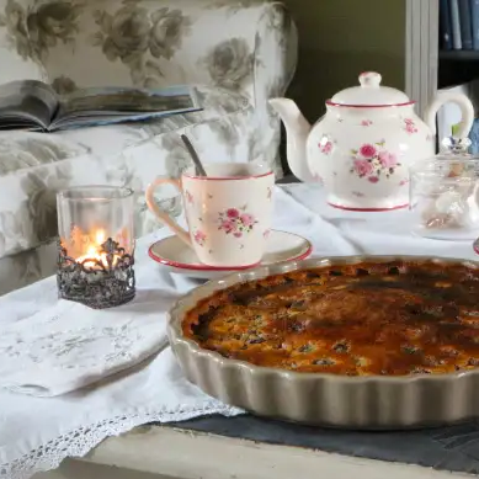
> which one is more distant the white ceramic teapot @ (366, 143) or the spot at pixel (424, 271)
the white ceramic teapot @ (366, 143)
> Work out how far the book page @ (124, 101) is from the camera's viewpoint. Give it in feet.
7.0 feet
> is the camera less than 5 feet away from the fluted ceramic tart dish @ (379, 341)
yep
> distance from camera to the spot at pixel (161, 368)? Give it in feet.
3.6 feet
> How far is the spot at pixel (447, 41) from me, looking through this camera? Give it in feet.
7.9 feet
